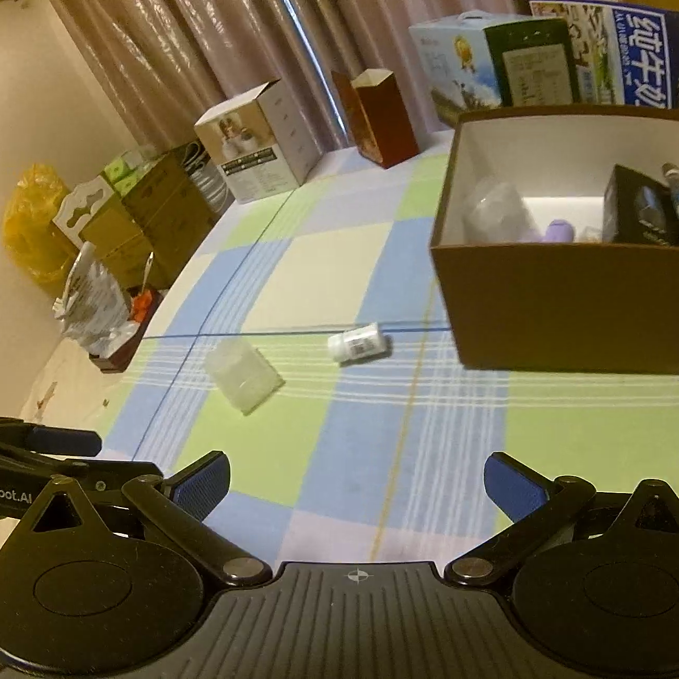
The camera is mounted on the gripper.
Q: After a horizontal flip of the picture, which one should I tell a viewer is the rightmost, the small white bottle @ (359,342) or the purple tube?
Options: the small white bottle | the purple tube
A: the small white bottle
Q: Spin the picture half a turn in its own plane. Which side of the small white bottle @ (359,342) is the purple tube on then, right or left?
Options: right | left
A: left
